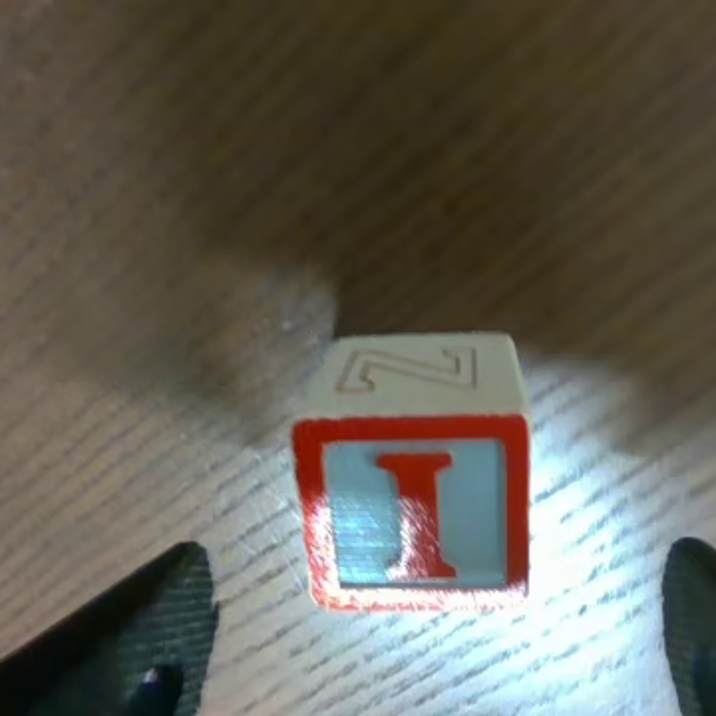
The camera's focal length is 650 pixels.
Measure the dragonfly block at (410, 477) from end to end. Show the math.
Physical size: about 4.0 cm
Edge pixels: (408, 334), (413, 606)
Apparent size = sqrt((413 - 408)^2 + (606 - 334)^2) = 272 px
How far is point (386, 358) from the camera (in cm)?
9.5
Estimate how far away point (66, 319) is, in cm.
10.7
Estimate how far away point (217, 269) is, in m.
0.10
